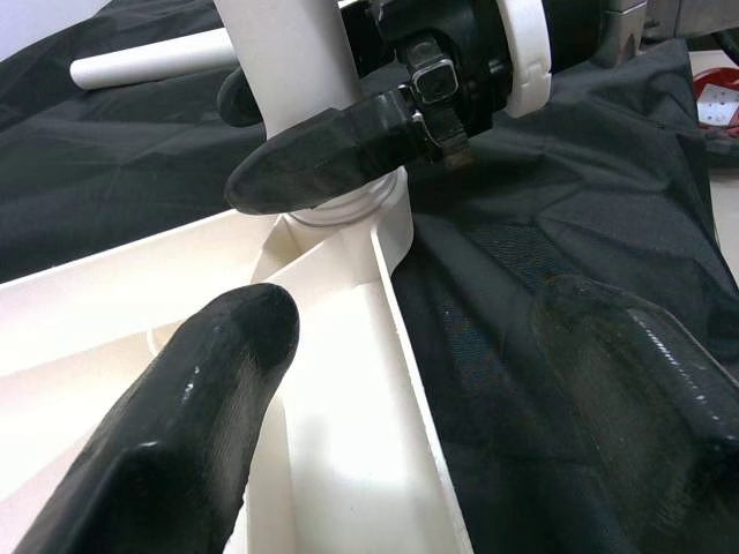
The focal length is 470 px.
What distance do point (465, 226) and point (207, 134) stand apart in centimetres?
18.0

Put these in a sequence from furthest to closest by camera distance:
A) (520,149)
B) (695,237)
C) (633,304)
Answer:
(520,149) > (695,237) > (633,304)

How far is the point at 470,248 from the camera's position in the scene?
0.19 m

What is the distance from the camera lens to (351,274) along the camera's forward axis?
0.18 m

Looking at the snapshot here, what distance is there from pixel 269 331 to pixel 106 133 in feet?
0.98

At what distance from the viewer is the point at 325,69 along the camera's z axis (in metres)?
0.14

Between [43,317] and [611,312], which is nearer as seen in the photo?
[611,312]

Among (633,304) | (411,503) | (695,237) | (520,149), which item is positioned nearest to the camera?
(633,304)

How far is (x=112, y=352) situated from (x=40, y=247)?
11.6 cm

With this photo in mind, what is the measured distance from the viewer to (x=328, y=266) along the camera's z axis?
0.574 ft

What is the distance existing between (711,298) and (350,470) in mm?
136

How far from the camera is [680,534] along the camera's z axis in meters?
0.06

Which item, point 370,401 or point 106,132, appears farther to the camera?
point 106,132

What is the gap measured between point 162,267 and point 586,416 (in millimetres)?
165

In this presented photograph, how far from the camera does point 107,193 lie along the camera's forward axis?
26.1cm

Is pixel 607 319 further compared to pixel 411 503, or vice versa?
pixel 411 503

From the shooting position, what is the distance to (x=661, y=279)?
167mm

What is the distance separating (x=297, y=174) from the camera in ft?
0.47

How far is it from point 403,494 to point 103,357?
0.378 feet

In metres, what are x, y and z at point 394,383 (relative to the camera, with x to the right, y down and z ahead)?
(0.007, 0.035, 0.151)

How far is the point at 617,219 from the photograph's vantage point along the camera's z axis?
0.612 feet

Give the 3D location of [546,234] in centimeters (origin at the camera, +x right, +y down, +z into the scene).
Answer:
(6.9, -1.7, 18.7)

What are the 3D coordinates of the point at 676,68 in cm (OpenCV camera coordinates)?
(15.5, -10.7, 23.8)
